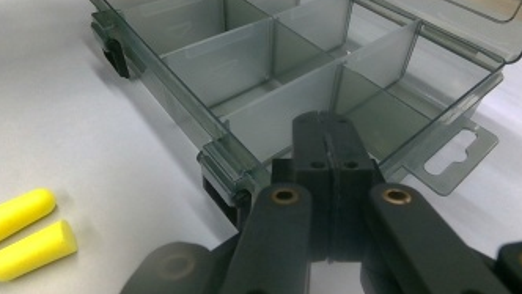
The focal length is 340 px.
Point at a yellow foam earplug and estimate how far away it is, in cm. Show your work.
Position in the image: (49, 244)
Opposite edges: (24, 239), (37, 266)
Span in the image = √((37 − 24)² + (266 − 239)²) = 30 px
Real span ≈ 1.0 cm
Distance from the camera = focal length × real span / span in the image = 340 × 1.0 / 30 = 11.3 cm
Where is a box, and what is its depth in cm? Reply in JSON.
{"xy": [368, 25], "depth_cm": 21.2}
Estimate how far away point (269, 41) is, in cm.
18.3
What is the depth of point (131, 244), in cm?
12.9
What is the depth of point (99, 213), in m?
0.137
